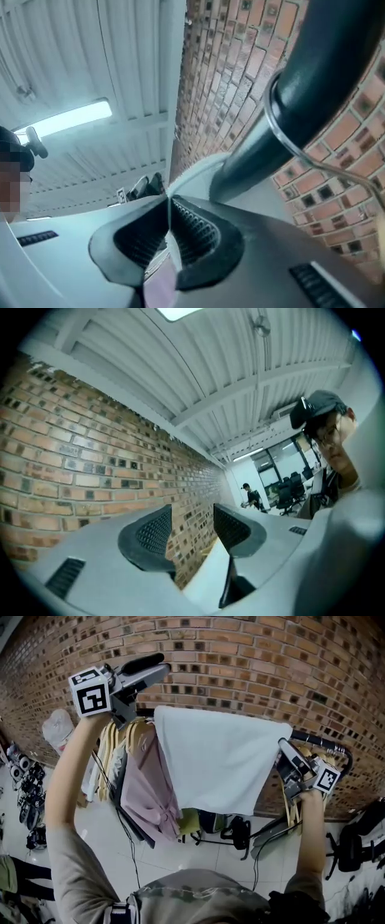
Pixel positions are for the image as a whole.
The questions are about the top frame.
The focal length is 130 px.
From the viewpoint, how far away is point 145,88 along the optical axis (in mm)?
1291

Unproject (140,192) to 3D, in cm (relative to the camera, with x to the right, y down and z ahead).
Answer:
(-16.8, 13.3, 39.5)

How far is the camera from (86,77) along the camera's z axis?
832 mm

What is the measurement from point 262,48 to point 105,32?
4.011 feet

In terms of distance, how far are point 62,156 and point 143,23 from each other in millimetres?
2231

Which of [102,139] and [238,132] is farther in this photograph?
[102,139]

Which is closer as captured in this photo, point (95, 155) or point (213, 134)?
point (213, 134)

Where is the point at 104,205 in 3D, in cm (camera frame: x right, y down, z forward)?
(-272.8, 177.8, 338.0)

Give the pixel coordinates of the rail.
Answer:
[325,26]

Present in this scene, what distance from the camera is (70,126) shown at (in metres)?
0.79

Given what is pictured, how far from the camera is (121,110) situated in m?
1.36

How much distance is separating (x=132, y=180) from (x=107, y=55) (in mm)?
2640

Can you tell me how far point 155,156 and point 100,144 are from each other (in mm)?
1220

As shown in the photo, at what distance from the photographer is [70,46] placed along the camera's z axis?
1.739 ft

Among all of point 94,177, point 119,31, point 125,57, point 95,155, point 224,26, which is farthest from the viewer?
point 94,177

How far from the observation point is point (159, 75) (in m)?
1.24

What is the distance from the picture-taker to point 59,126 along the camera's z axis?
2.373ft

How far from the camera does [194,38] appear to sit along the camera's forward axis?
0.59 metres

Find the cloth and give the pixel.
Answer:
(191, 173)
